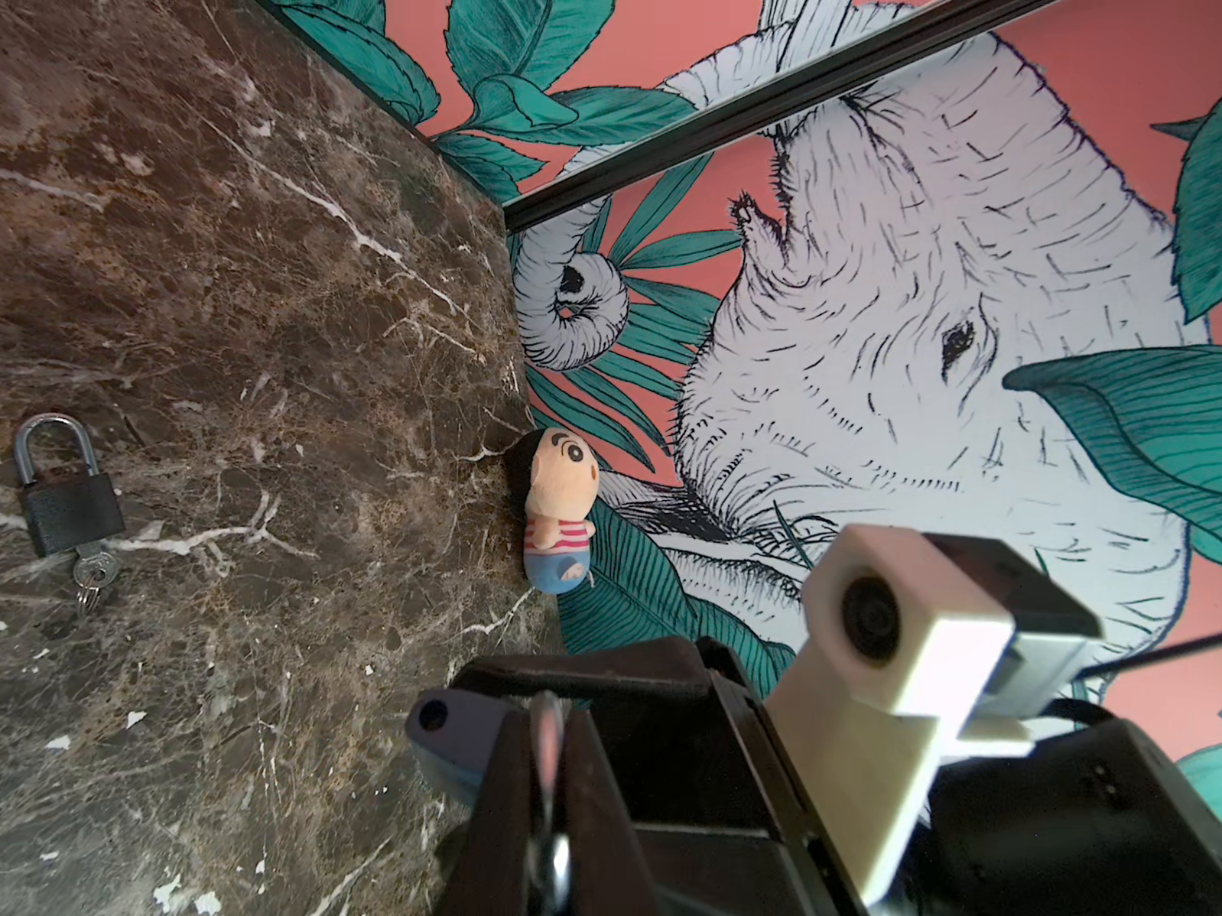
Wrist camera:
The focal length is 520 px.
Which side edge of the frame is the padlock at (70, 511) closest to: left or right?
Answer:
Left.
Is a leftward sweep from the image centre the one that risks meeting the key at (95, 568)?
Answer:
Yes.
Which edge of the photo, left or right, is the padlock at (70, 511) farther from?
Answer:
Right.
